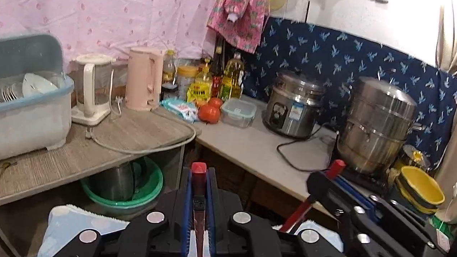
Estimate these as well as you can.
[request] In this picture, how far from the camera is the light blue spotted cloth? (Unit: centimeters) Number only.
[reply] 38.7
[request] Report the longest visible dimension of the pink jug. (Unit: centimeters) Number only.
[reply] 24.9
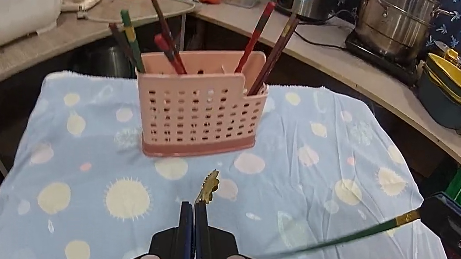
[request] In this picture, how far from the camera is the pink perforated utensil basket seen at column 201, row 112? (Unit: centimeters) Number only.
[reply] 36.9
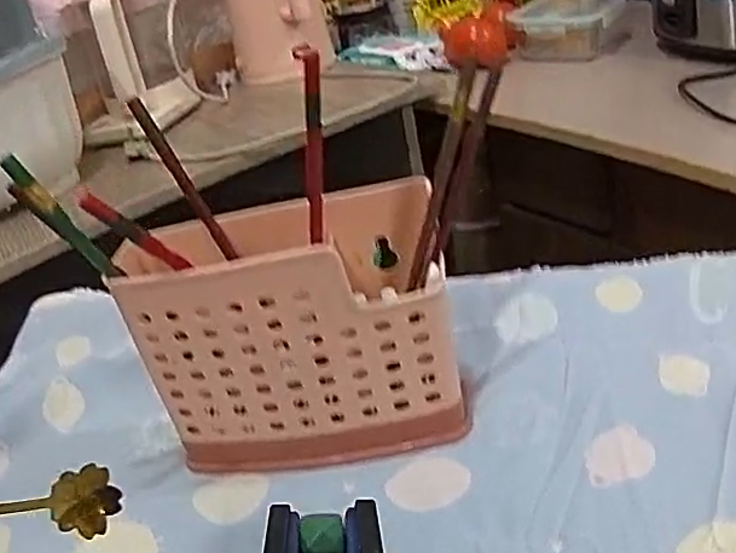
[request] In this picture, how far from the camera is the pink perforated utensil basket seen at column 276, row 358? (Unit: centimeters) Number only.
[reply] 41.9
